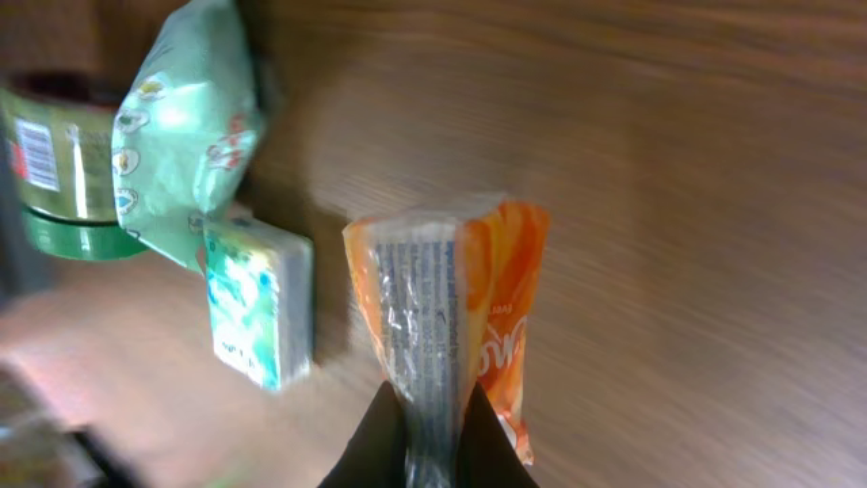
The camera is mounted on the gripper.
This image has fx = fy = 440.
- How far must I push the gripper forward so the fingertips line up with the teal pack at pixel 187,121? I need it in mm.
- about 105 mm
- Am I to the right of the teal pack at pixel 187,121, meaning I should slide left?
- yes
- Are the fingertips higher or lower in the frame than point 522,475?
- higher
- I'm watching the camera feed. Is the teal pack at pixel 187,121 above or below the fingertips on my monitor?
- above
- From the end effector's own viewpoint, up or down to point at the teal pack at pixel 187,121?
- up
